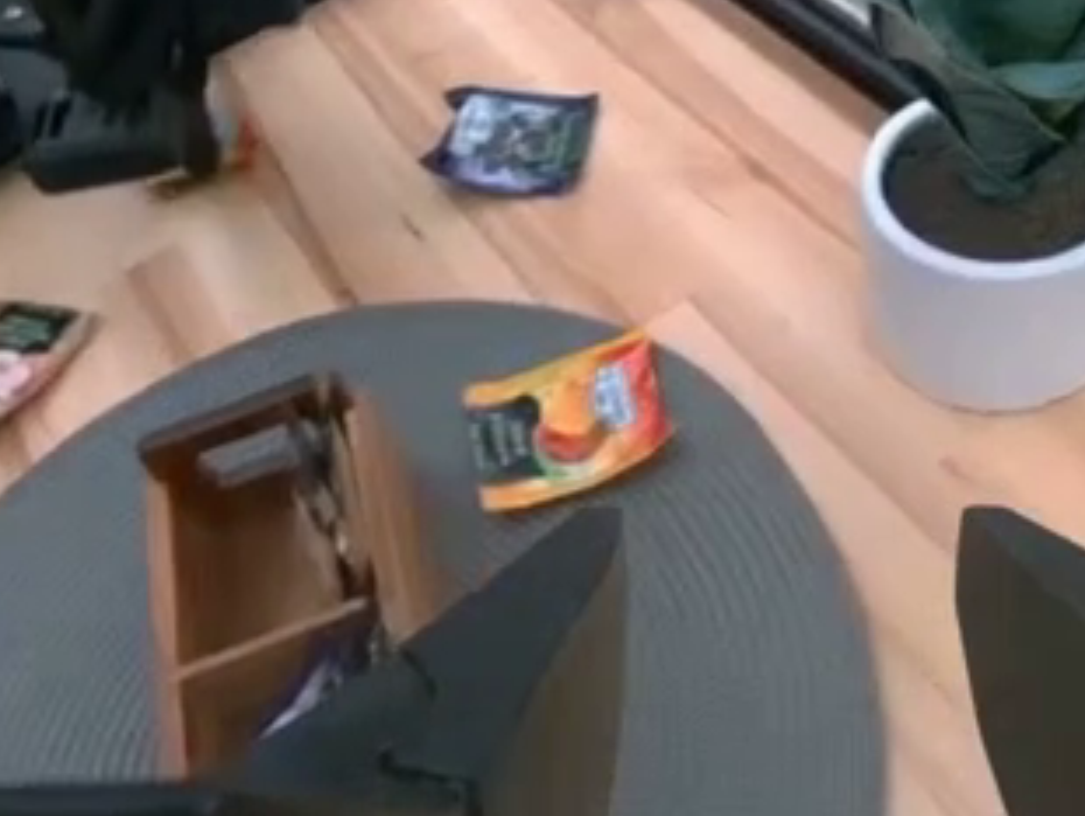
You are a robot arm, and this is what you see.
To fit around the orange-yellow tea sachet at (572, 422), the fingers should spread 0.074 meters.
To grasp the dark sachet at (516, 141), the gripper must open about 0.066 meters.
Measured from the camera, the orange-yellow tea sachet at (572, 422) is 0.427 meters away.
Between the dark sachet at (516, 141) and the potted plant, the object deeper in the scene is the dark sachet.
